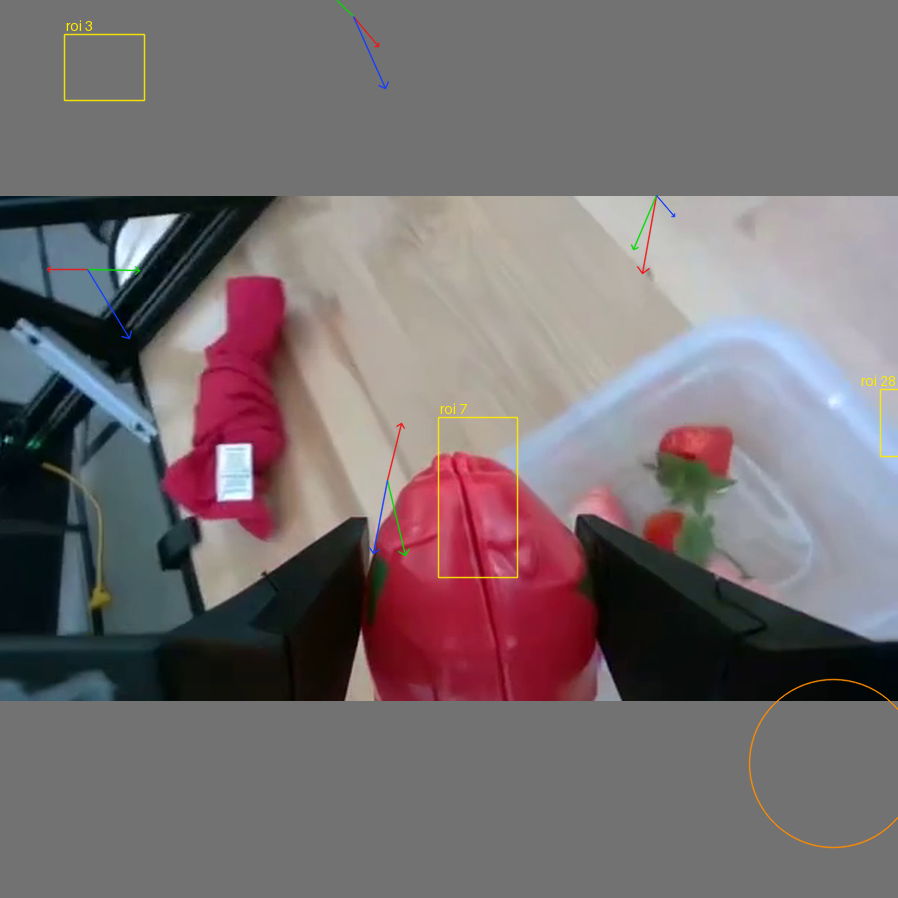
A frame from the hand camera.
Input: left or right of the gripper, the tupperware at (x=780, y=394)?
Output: Right.
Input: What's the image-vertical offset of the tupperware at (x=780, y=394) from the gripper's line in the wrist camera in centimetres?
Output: Up: 1.5 centimeters.
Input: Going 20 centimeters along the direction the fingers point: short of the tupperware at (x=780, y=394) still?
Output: No.
